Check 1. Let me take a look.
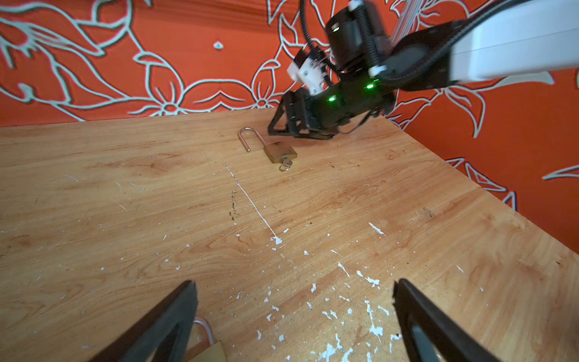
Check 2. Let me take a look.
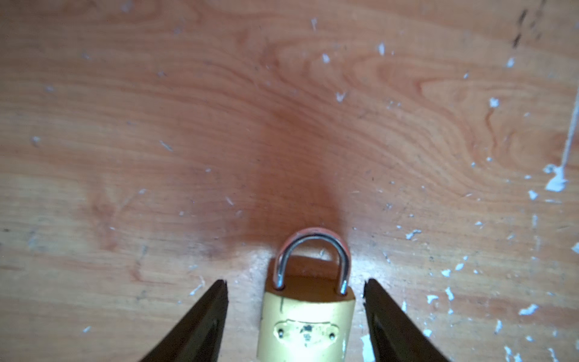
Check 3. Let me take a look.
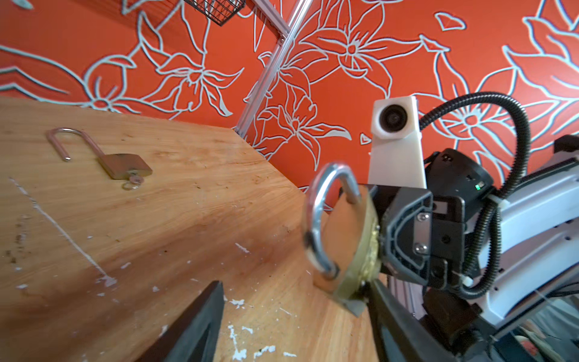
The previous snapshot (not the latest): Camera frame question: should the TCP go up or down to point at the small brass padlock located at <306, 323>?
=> down
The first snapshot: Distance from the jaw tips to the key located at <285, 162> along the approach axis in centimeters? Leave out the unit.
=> 32
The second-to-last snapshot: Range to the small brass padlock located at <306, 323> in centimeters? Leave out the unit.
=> 10
